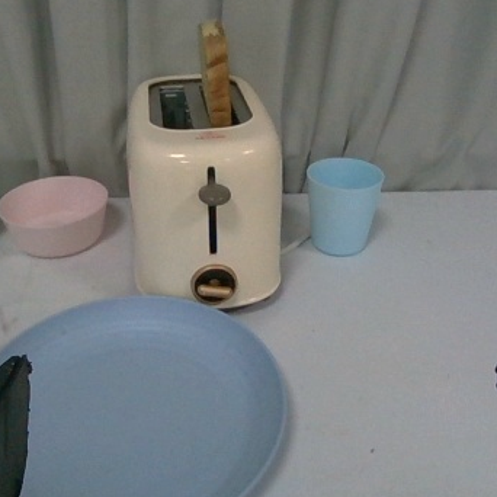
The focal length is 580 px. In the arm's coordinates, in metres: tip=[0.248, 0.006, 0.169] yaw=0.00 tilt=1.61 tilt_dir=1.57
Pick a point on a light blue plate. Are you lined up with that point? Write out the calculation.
Light blue plate: pixel (143, 419)
Spot straight below the gripper: below the image
Offset right in the image ≈ -0.055 m
Offset up in the image ≈ 0.234 m
Image right, in the arm's axes = (cos(yaw), sin(yaw)) = (cos(0.00), sin(0.00)) = (1.000, 0.000)
Image up, in the arm's axes = (-sin(yaw), cos(yaw)) = (0.000, 1.000)
Move = offset right × image right + offset up × image up = -0.055 × (1.000, 0.000) + 0.234 × (0.000, 1.000) = (-0.055, 0.234) m
New position = tip + move = (0.248, 0.006) + (-0.055, 0.234) = (0.193, 0.240) m
Distance to move = √((-0.055)² + 0.234²) = 0.240 m
Lined up (within 0.02 m)? 0.240 ≥ 0.02, so no
